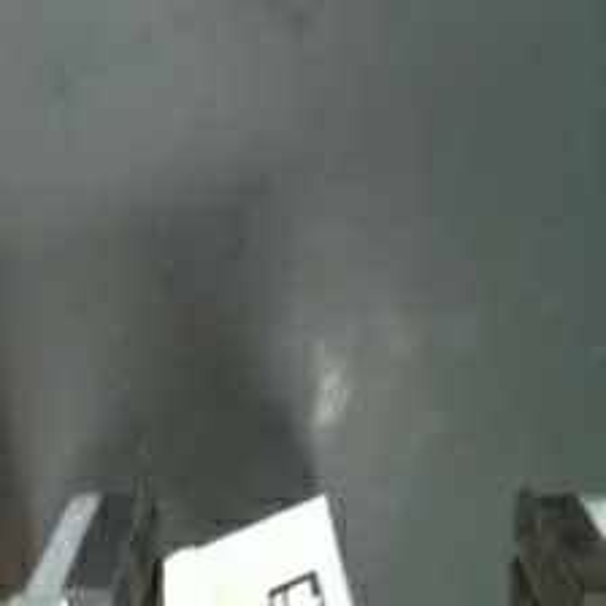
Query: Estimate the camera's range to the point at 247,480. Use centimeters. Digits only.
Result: 16.9
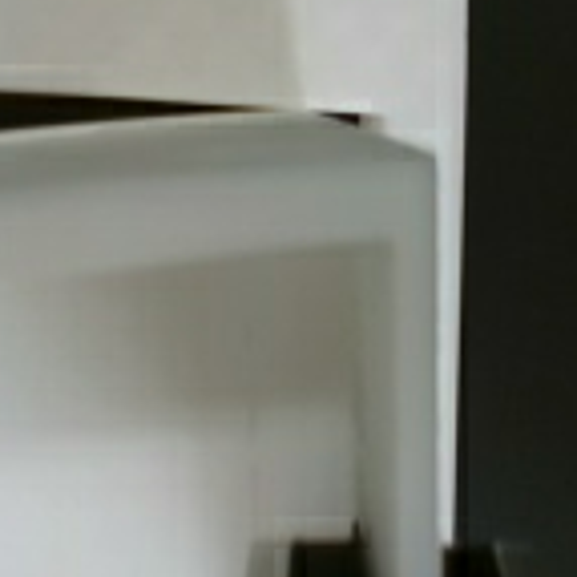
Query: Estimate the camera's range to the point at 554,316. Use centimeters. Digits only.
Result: 19.1
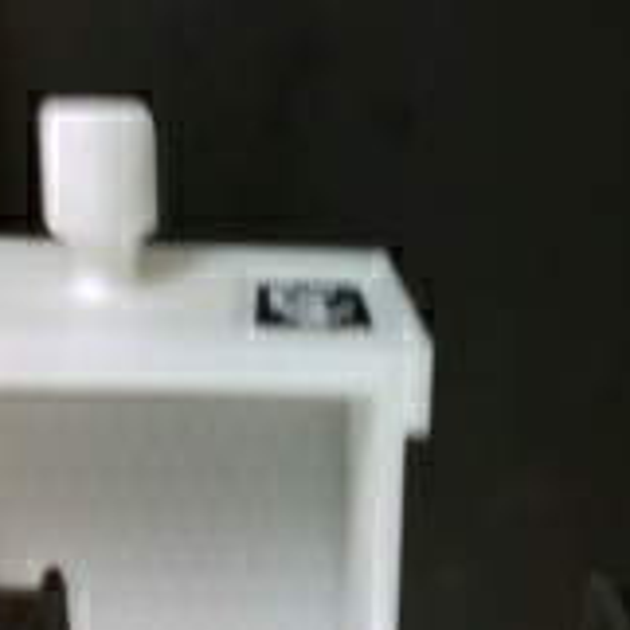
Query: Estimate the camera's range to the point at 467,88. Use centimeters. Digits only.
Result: 17.6
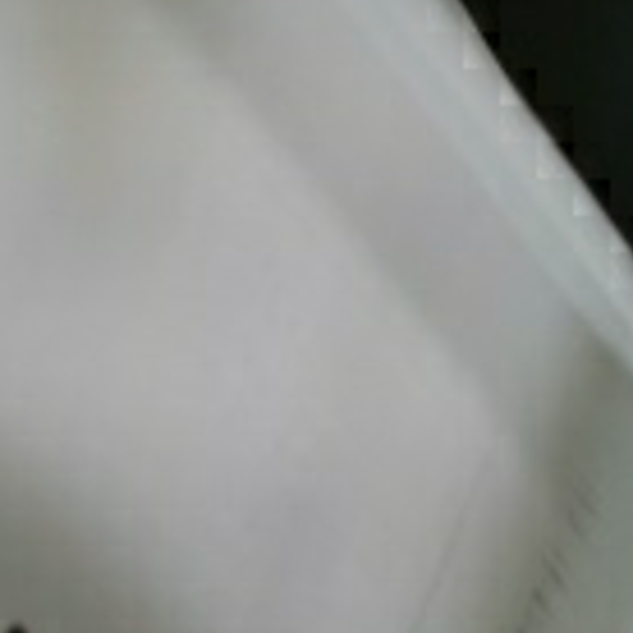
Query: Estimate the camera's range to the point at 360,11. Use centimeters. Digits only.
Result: 18.3
